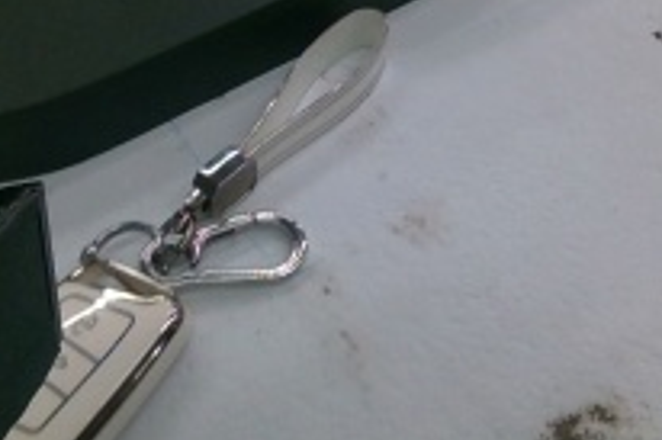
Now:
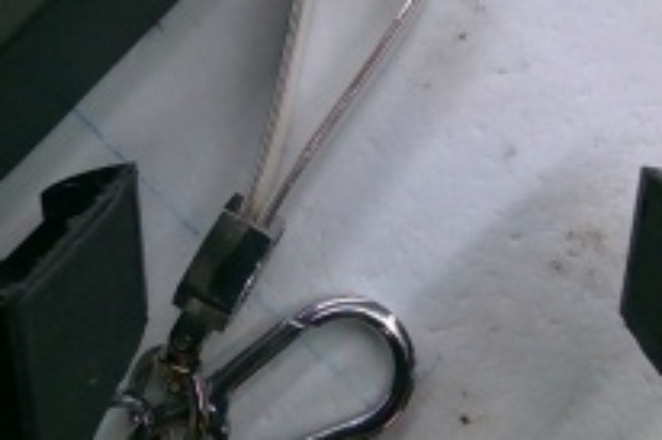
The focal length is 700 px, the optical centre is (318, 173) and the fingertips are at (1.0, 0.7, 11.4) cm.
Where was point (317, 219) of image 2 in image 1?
[275, 187]
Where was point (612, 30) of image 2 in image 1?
[450, 134]
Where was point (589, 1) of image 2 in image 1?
[441, 121]
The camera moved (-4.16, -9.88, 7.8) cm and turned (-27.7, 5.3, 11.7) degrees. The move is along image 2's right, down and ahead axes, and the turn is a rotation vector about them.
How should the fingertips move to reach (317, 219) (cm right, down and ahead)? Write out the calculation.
In image 1: (275, 187)
Lens distortion: small
Without the rotation = (275, 187) rotated by (27.7, -5.3, -11.7) degrees = (166, -159)
Parallax in y = -159 − 219 = -378 px
Pixels from centre = -159 − 173 = -332 px
Depth = (focal length × move down − pixels from centre × move ahead) / parallax = (700 × (-9.88) − (-332) × 7.8) / (-378) = (-6916 − (-2589.6)) / (-378) = -4326.4 / (-378) = 11.4 cm
Right of the camera = (x − centre x) × depth / focal length = (317 − 318) × 11.4 / 700 = 0.0 cm
Down from the camera = (y − centre y) × depth / focal length = (219 − 173) × 11.4 / 700 = 0.7 cm
From the fingertips = (right, down, depth) − fingertips = (0.0, 0.7, 11.4) − (1.0, 0.7, 11.4) = (-1.0, 0.0, 0.0) cm
If I closed now, would that point be between the fingertips? yes
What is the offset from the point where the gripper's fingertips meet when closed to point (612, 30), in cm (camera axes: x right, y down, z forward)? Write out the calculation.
In image 1: (450, 134)
Lens distortion: small
Without the rotation = (450, 134) rotated by (27.7, -5.3, -11.7) degrees = (349, -266)
Parallax in y = -266 − 30 = -296 px
Pixels from centre = -266 − 173 = -439 px
Depth = (focal length × move down − pixels from centre × move ahead) / parallax = (700 × (-9.88) − (-439) × 7.8) / (-296) = (-6916 − (-3424.2)) / (-296) = -3491.8 / (-296) = 11.8 cm
Right of the camera = (x − centre x) × depth / focal length = (612 − 318) × 11.8 / 700 = 5.0 cm
Down from the camera = (y − centre y) × depth / focal length = (30 − 173) × 11.8 / 700 = -2.4 cm
From the fingertips = (right, down, depth) − fingertips = (5.0, -2.4, 11.8) − (1.0, 0.7, 11.4) = (4.0, -3.1, 0.4) cm
If I closed now, would that point be between the fingertips? no
